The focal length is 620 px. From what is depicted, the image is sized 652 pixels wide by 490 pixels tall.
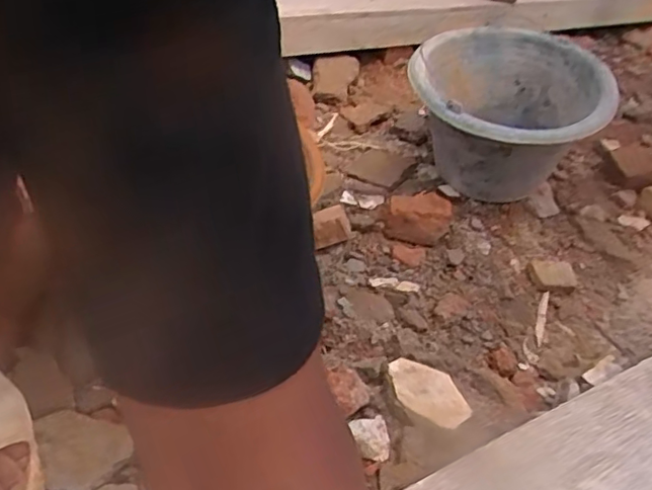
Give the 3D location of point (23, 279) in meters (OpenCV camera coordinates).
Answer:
(-0.235, 0.027, 0.484)

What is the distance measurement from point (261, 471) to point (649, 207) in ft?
2.863

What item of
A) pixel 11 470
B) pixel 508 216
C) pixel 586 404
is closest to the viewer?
pixel 11 470

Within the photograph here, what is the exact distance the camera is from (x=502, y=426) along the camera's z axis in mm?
590

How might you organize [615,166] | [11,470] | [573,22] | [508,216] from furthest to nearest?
[573,22], [615,166], [508,216], [11,470]

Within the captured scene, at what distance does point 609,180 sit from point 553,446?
0.628 m

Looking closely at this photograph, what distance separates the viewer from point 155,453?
0.656 ft

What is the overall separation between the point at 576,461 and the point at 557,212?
19.37 inches

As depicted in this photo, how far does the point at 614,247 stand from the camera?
83.6cm

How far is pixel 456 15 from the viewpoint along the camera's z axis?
48.73 inches

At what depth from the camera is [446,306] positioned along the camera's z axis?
27.68 inches

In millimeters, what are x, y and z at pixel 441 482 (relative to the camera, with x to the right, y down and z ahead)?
(81, 165, 434)

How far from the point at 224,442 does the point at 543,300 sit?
0.625 metres

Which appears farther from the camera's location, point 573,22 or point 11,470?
point 573,22

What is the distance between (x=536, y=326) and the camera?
0.709m

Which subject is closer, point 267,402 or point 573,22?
point 267,402

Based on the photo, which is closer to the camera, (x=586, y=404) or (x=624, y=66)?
(x=586, y=404)

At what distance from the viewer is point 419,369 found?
62.9 centimetres

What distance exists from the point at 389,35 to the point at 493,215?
53.1cm

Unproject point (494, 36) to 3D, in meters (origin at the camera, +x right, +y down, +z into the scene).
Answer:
(0.243, -0.300, 0.897)

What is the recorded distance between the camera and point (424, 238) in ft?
2.577

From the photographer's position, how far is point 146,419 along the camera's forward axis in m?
0.200

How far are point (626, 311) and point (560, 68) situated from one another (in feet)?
1.140
